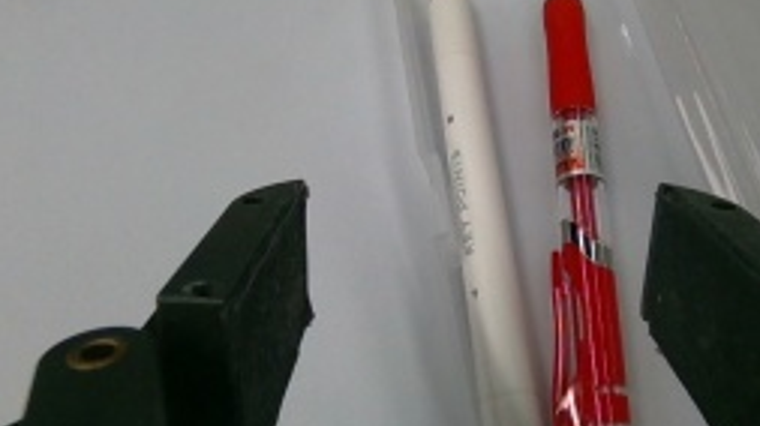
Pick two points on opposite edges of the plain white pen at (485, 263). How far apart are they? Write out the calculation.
True size ≈ 1.2 cm
Edge pixels: (463, 267), (514, 258)
Apparent size = √((514 - 463)² + (267 - 258)²) = 52 px
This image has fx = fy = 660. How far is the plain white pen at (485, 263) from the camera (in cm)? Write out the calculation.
Distance = focal length · true size / apparent size = 660 · 1.2 / 52 = 15.2 cm
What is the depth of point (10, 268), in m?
0.190
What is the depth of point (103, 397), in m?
0.060
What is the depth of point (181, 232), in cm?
18.5
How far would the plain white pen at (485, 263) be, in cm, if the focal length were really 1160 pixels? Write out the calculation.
Distance = focal length · true size / apparent size = 1160 · 1.2 / 52 = 26.8 cm
